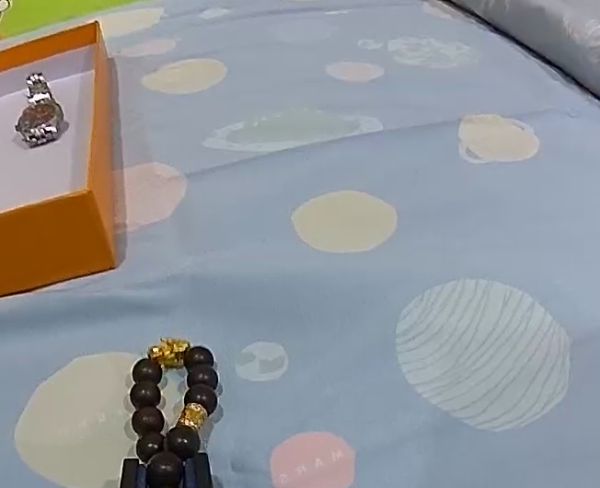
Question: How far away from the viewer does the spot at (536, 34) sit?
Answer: 29.6 centimeters

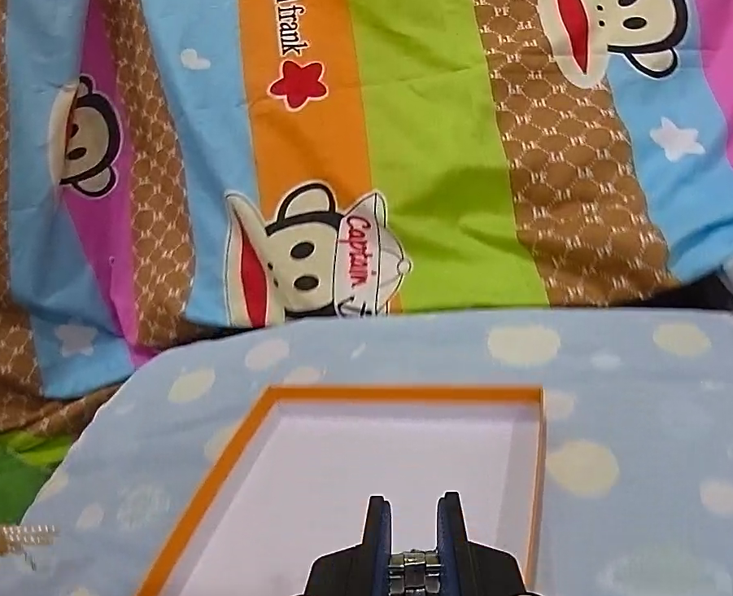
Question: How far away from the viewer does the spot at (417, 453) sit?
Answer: 32.2 centimeters

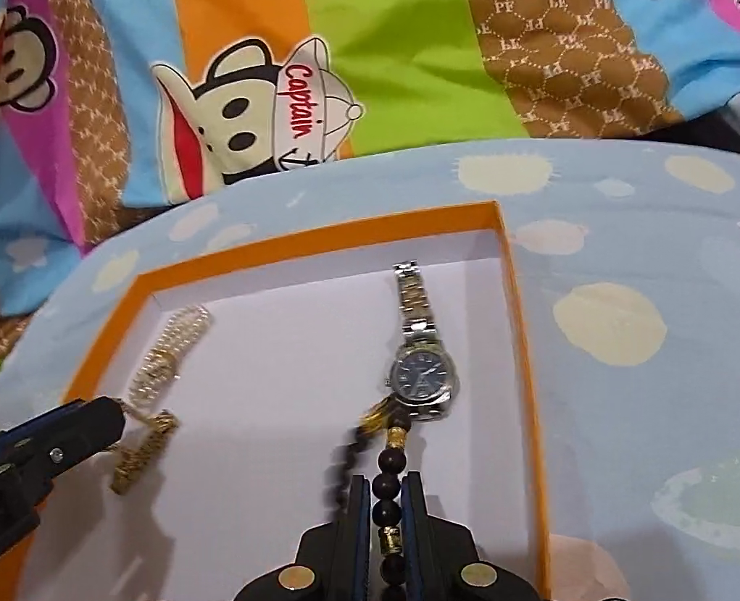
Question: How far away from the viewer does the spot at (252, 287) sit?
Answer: 24.1 centimeters

